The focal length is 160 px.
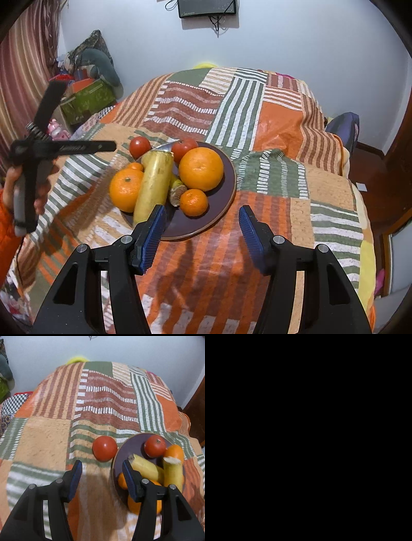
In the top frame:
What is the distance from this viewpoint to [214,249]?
174mm

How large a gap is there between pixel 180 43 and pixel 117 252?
1.342 metres

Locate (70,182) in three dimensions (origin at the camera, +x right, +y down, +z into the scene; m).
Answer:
(-0.305, 0.027, 0.279)

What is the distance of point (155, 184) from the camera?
0.608 feet

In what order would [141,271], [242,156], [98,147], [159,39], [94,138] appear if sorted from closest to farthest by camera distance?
[141,271] < [98,147] < [242,156] < [94,138] < [159,39]

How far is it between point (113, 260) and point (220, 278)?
0.447 ft

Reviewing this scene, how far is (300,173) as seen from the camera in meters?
0.238

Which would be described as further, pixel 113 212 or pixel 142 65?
pixel 142 65

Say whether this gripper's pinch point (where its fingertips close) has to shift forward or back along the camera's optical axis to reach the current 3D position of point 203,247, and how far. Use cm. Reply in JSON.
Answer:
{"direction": "forward", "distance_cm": 4.8}

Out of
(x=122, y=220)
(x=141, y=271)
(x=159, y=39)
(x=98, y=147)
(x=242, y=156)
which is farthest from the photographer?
(x=159, y=39)

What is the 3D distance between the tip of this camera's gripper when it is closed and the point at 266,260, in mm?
73

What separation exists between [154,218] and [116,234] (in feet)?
0.499

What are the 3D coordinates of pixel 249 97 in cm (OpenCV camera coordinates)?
(13.4, -20.1, 39.5)

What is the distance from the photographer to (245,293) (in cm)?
13.3

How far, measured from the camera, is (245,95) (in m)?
0.402

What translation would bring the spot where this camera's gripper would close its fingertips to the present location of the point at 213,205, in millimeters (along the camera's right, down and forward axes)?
(16, 12, 88)

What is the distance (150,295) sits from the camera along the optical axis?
0.437ft

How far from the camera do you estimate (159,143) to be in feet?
1.100

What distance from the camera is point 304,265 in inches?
2.31

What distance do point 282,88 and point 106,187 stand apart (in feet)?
1.772

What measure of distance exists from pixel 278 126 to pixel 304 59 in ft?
3.358

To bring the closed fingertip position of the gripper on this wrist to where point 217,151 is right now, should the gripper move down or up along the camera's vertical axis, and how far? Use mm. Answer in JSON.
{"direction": "up", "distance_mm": 70}

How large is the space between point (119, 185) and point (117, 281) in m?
0.176

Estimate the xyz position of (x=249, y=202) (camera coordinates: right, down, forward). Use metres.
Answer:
(0.069, 0.045, 0.215)

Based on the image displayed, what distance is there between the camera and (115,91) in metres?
1.343

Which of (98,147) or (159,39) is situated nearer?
(98,147)

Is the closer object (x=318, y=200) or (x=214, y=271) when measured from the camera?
(x=214, y=271)
